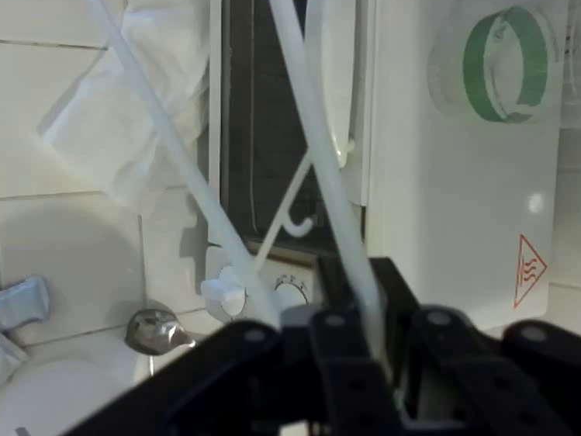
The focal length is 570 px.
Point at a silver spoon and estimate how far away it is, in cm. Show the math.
Location: (154, 330)
Opposite edges: (145, 354), (176, 315)
Size in the image = sqrt((176 - 145)^2 + (354 - 315)^2) = 50 px
Physical size ≈ 4.1 cm
Depth = focal length * physical size / size in the image = 570 * 4.1 / 50 = 46.7 cm
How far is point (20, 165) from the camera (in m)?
0.415
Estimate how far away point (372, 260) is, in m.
0.163
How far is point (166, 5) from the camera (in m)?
0.461
